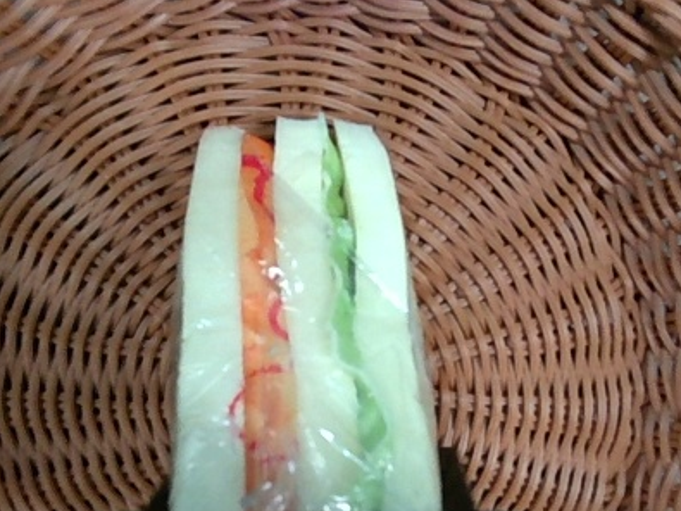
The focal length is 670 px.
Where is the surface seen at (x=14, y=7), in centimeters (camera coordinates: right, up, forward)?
(-8.0, 6.1, 17.3)

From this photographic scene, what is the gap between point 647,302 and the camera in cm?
19.3

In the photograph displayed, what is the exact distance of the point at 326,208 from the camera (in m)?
0.155

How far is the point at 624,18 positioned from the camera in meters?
0.160

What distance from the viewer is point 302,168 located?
0.159m

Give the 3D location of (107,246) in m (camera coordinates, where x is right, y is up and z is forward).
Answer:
(-0.067, 0.003, 0.198)

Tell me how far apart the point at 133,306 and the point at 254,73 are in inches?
2.99

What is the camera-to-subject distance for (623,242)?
19.4cm

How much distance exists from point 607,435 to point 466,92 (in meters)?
0.113

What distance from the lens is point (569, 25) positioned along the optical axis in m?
0.171

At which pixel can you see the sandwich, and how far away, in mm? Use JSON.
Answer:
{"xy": [302, 423], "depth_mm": 124}

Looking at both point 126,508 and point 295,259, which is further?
point 126,508

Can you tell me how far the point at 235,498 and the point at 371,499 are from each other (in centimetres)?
2.4

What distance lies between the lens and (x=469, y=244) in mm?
196

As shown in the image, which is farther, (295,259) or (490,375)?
(490,375)

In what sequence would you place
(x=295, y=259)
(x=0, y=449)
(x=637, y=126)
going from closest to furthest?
(x=295, y=259), (x=637, y=126), (x=0, y=449)

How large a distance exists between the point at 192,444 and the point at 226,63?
11.4 cm

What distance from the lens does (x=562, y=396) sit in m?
0.198
